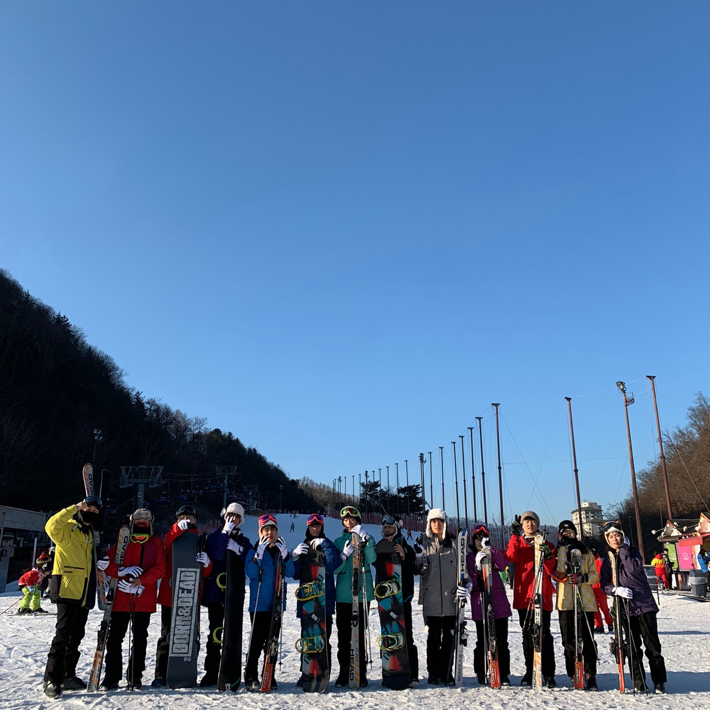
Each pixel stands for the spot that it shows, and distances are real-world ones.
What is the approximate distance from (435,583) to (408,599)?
435mm

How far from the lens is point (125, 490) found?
62.3 m

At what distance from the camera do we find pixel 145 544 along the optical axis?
644 cm

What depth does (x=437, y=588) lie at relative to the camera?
6516 mm

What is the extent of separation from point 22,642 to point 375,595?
6.18m

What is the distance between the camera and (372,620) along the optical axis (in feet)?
39.8

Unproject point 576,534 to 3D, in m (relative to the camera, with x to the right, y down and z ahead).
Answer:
(2.59, 2.09, 6.87)

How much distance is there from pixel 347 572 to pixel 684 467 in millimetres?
52780

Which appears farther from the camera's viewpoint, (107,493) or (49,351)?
(49,351)

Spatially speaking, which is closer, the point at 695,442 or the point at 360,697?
the point at 360,697

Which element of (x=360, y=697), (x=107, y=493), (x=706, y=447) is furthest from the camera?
(x=706, y=447)

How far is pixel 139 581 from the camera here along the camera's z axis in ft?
20.2

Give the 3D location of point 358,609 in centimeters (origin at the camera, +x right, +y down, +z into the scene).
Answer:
(4, 278, 641)

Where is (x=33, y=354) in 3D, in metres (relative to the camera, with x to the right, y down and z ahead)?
(-29.52, -0.07, 54.06)

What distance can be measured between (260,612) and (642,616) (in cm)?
410

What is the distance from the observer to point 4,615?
13.2m

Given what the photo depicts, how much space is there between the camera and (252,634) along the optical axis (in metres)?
6.05

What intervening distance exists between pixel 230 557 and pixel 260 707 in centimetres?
149

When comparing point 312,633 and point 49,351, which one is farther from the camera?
point 49,351

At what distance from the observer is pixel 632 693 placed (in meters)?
5.98

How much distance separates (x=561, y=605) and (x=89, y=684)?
4931 mm

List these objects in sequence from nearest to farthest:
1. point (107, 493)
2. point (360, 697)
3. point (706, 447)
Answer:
point (360, 697)
point (107, 493)
point (706, 447)

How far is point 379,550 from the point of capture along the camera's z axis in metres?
6.64
